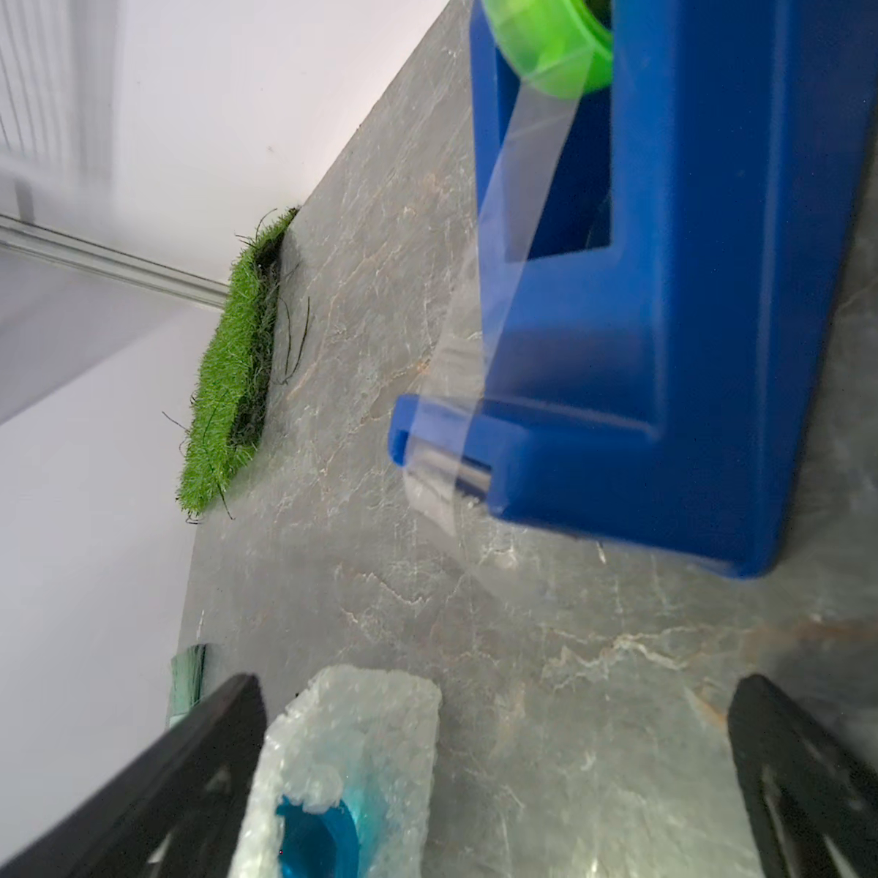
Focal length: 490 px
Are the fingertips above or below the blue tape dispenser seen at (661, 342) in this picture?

Below

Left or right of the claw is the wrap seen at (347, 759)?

Left

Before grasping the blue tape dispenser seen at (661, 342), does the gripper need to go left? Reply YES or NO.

NO

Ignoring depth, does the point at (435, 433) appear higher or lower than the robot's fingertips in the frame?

Higher

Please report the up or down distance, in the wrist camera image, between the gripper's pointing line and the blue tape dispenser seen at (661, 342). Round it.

3 inches up

